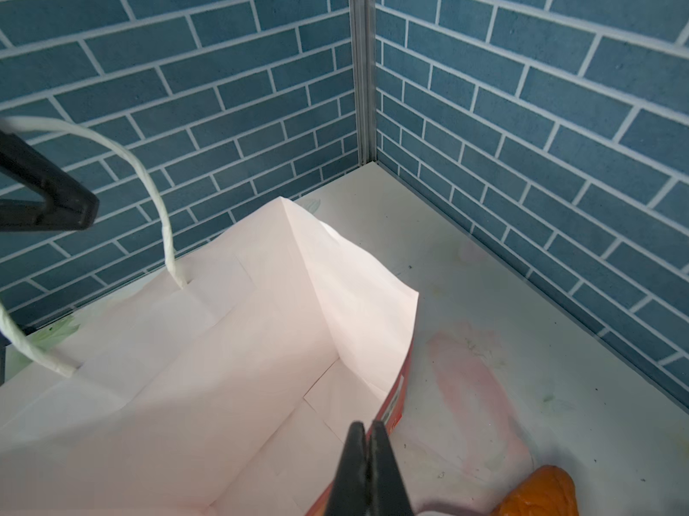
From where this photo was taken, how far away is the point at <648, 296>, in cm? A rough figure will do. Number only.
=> 33
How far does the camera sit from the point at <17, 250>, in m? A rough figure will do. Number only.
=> 0.47
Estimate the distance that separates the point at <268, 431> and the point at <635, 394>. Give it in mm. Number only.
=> 463
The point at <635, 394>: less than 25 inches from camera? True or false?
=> True.
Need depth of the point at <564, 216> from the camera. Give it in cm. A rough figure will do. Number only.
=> 38
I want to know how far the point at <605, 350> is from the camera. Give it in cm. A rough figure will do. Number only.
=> 38
